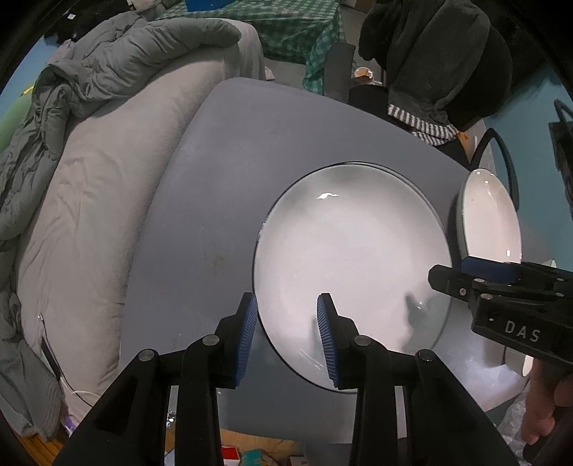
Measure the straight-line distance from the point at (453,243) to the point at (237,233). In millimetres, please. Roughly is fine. Approximately 232mm
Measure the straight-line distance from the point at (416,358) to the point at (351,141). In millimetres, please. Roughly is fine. Approximately 199mm
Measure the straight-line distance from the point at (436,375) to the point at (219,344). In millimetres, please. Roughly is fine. Approximately 80mm
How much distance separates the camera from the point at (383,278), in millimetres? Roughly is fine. Approximately 162mm
